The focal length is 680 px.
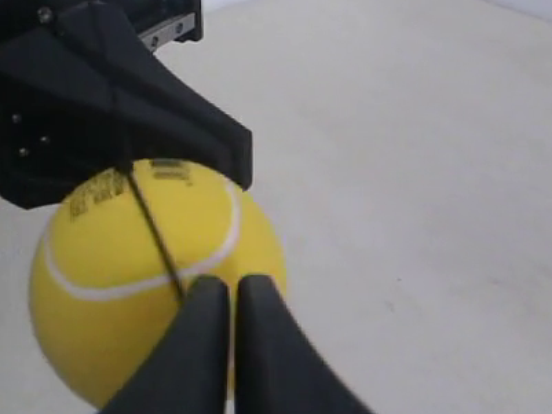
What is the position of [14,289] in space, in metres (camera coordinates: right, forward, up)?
(-0.176, 0.457, -0.055)

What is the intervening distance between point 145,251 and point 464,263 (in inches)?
13.36

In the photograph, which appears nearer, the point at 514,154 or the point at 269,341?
the point at 269,341

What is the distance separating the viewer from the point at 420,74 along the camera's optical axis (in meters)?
0.668

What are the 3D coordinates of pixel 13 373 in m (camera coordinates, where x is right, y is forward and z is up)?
(-0.151, 0.394, -0.095)

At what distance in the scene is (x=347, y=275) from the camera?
17.10 inches

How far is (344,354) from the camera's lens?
38.1 cm

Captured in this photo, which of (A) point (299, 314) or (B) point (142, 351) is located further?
(A) point (299, 314)

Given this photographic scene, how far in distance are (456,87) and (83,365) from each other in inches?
22.34

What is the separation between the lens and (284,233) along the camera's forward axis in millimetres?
478

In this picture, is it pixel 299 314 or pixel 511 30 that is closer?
pixel 299 314

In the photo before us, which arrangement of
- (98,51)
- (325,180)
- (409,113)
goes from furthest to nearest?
(409,113) → (325,180) → (98,51)

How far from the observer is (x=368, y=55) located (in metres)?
0.722

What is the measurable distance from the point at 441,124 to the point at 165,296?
0.495 m

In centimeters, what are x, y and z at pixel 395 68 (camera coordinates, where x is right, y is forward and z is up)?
(12.2, 68.8, 14.2)

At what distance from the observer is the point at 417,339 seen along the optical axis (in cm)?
38.6

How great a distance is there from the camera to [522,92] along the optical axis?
0.616 meters

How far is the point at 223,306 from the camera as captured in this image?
10.4 centimetres

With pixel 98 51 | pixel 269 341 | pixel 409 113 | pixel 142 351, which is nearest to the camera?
pixel 269 341

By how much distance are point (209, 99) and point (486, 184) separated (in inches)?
11.47

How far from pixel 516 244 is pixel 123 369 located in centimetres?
36.6

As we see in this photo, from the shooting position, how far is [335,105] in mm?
632
